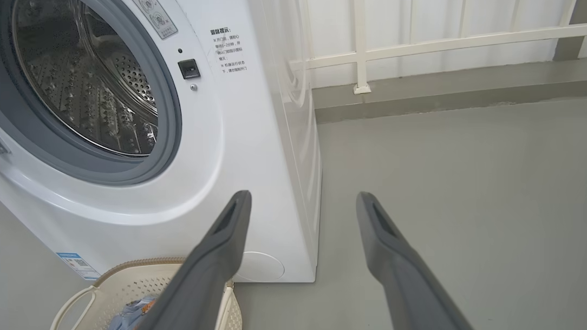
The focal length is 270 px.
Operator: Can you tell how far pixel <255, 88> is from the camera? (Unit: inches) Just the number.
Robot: 11.7
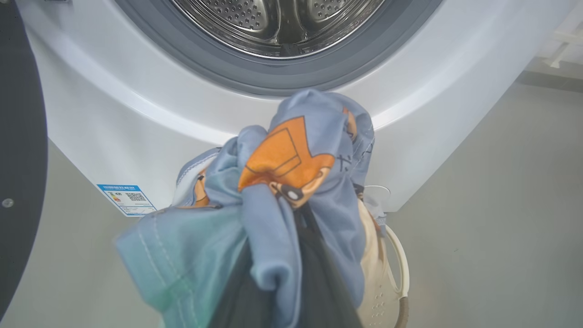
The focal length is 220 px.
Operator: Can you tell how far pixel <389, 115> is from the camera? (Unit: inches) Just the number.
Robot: 11.5
